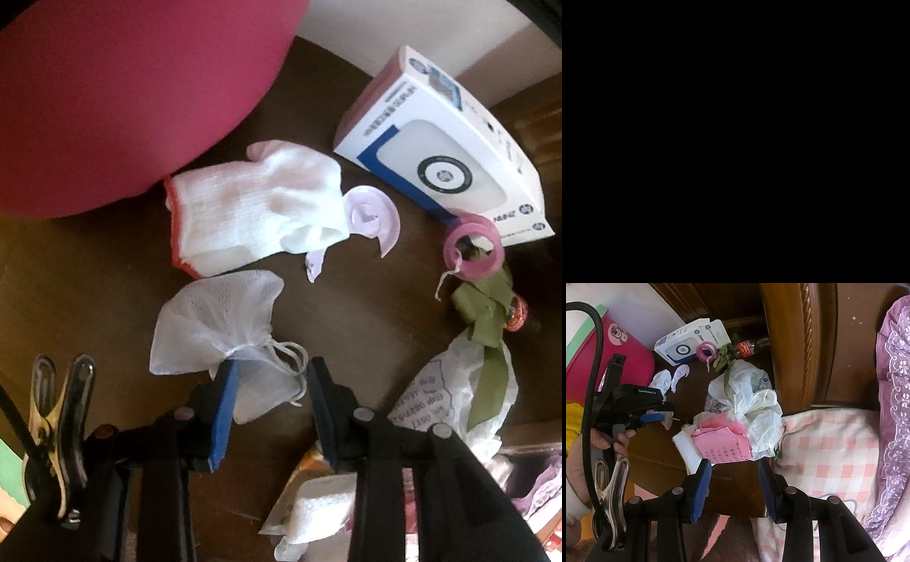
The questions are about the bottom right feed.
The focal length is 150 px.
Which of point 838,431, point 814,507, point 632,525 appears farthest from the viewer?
point 838,431

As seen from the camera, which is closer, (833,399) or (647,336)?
(833,399)

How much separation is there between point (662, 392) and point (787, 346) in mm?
271

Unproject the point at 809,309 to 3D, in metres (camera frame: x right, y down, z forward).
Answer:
(0.067, -0.103, 0.097)

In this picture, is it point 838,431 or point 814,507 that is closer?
point 814,507

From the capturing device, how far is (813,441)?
0.184 meters

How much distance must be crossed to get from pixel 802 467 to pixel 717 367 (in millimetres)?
216

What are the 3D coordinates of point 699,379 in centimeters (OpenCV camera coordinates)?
(-7.8, -8.7, 28.9)

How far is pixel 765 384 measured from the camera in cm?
21.9

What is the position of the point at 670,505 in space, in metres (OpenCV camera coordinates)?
(-0.035, 0.043, 0.064)

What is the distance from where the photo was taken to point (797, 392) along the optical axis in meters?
0.189

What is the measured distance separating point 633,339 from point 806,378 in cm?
37.1

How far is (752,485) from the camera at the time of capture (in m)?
0.223

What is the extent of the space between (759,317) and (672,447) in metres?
0.318

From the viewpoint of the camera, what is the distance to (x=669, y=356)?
28.5cm

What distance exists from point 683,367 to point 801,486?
0.317 m

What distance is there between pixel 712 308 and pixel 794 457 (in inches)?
11.78

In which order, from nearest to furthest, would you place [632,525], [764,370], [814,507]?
[632,525], [814,507], [764,370]

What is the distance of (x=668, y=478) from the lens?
0.892ft

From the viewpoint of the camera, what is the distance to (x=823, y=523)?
0.192 ft

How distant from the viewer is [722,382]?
0.231m

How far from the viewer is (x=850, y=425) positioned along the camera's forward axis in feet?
0.538
